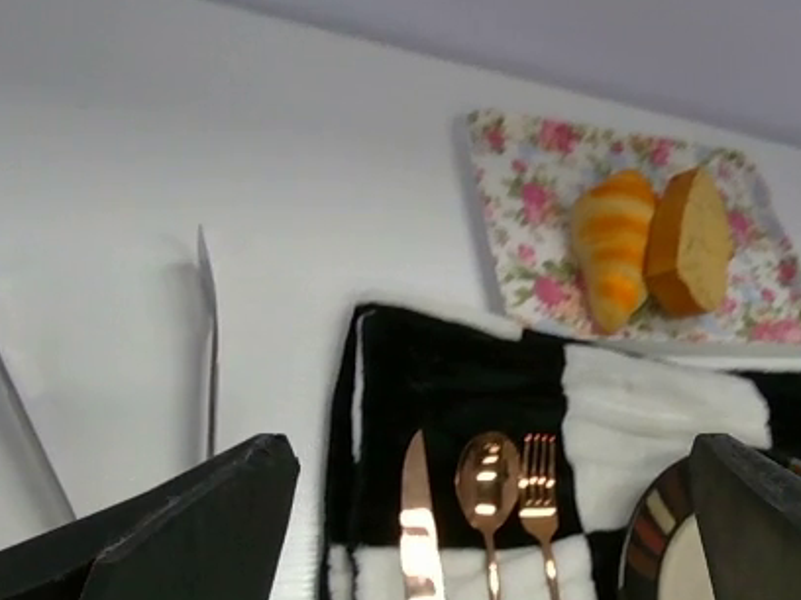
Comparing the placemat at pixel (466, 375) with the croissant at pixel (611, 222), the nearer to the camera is the placemat.
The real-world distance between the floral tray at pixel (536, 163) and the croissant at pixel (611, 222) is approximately 99 mm.
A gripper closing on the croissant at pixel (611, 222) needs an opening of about 53 mm.
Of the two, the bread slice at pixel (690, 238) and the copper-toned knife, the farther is the bread slice.
